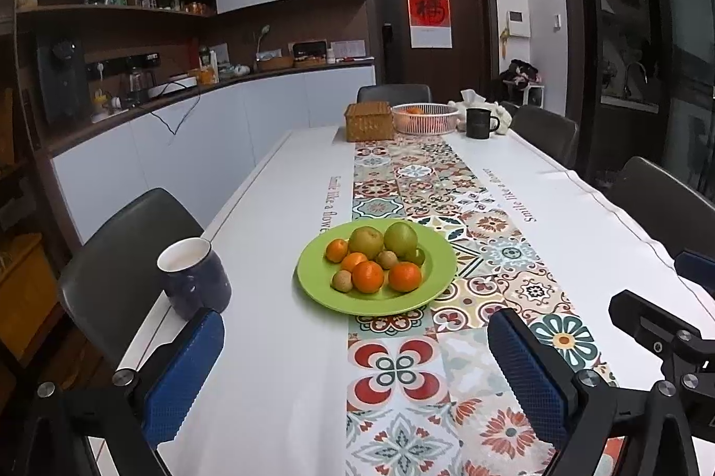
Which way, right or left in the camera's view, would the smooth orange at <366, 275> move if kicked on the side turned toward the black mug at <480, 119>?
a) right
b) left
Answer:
b)
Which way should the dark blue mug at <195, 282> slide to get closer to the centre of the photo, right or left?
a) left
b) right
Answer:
b)
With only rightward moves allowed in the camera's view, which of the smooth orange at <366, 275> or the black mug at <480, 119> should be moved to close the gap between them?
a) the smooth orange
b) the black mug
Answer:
a)
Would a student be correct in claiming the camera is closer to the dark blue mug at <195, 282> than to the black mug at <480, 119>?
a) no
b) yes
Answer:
b)
